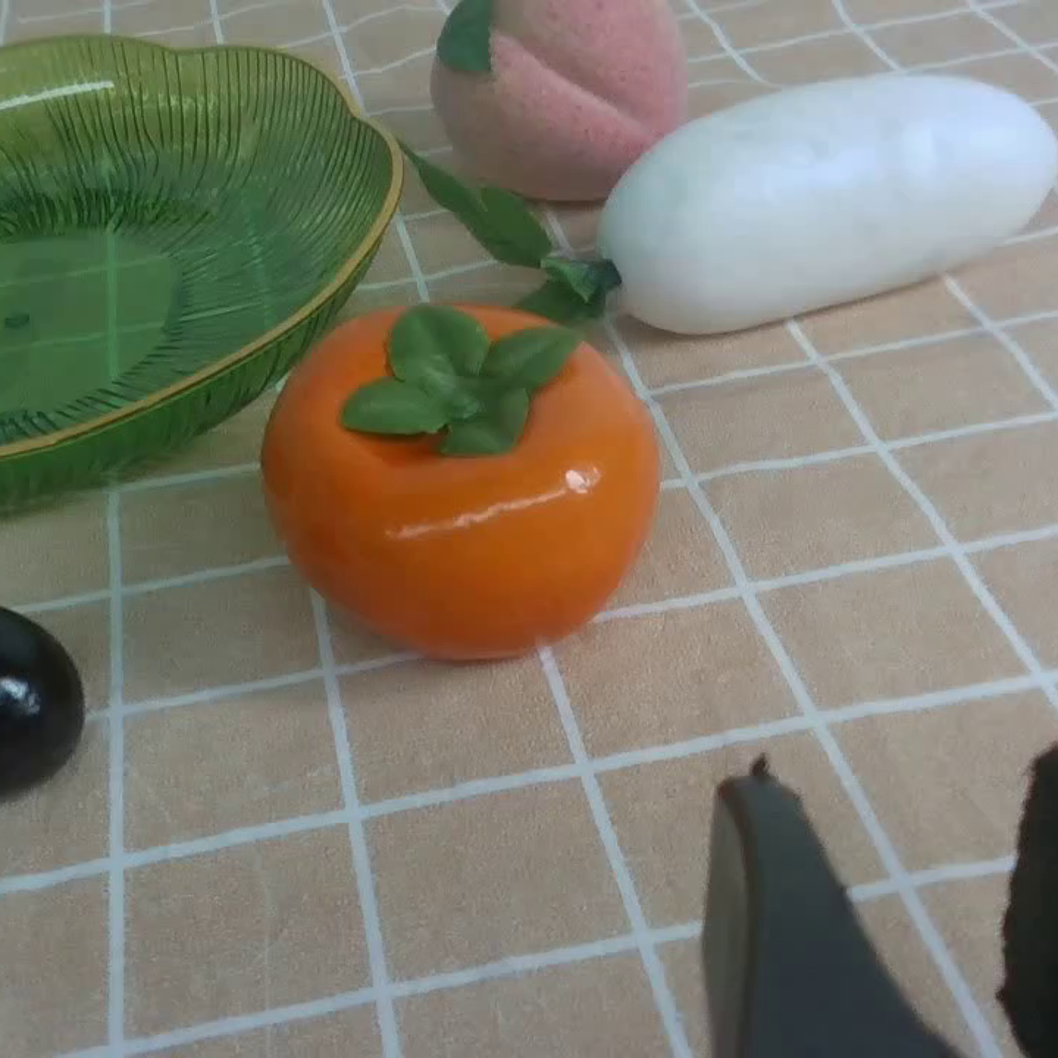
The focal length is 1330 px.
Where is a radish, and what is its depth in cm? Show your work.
Location: (845, 185)
Edges: (728, 107), (766, 321)
Span in the image = √((766 − 728)² + (321 − 107)²) = 217 px
Physical span ≈ 5.8 cm
Distance = focal length × physical span / span in the image = 1330 × 5.8 / 217 = 35.5 cm
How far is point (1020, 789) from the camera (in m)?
0.257
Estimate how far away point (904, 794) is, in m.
0.259
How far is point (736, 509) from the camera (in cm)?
32.3
